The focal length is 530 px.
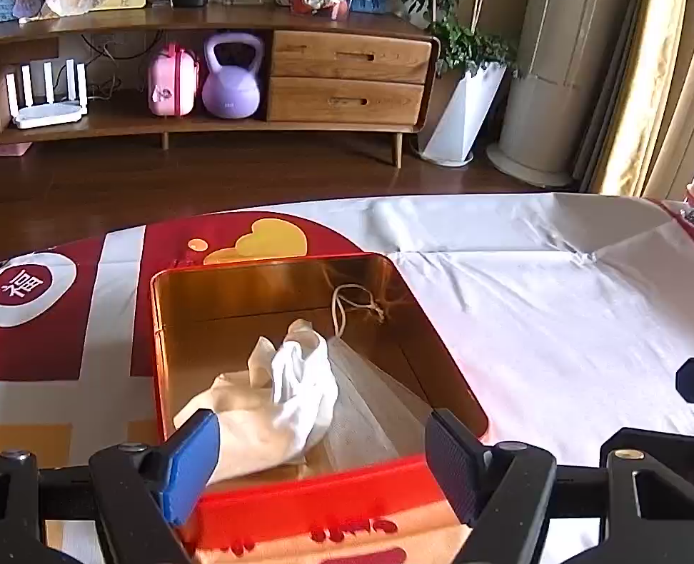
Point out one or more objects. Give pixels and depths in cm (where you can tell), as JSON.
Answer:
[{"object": "low wooden cabinet", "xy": [186, 103], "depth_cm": 146.9}, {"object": "white mesh drawstring bag", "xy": [372, 410]}, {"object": "crumpled white cloth", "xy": [290, 395], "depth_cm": 30.1}, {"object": "red tin box", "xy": [329, 485], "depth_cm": 24.9}]

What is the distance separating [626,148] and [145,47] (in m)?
1.640

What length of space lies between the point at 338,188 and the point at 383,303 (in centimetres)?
123.6

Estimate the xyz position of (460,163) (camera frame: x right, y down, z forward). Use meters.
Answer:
(0.410, -0.423, 1.861)

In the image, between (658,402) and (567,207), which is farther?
(567,207)

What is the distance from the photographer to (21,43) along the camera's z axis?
4.221ft

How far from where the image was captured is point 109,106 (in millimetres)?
1545

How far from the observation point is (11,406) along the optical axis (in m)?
0.308

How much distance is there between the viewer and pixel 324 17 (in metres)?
1.514

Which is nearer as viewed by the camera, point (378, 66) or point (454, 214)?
point (454, 214)

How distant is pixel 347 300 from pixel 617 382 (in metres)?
0.245

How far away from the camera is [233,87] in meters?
1.466

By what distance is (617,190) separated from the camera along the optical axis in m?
1.656

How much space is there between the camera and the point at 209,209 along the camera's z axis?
142.6 centimetres

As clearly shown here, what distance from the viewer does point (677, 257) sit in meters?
0.530

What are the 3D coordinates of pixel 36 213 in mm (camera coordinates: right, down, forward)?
(-865, -197, 1309)

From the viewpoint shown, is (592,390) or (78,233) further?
(78,233)

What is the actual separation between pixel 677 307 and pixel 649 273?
0.053 m
